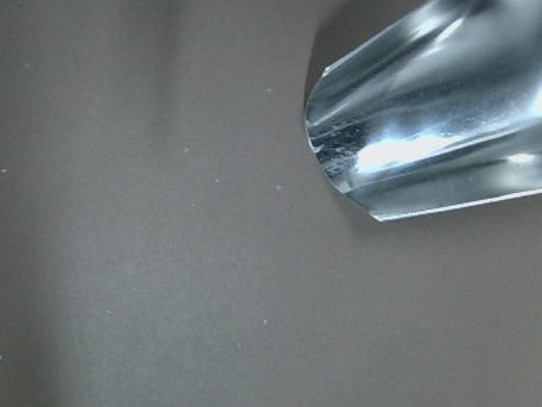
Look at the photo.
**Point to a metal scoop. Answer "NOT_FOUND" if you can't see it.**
(497, 76)

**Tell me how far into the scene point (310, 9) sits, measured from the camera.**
Point (310, 9) sits about 26.6 centimetres away.

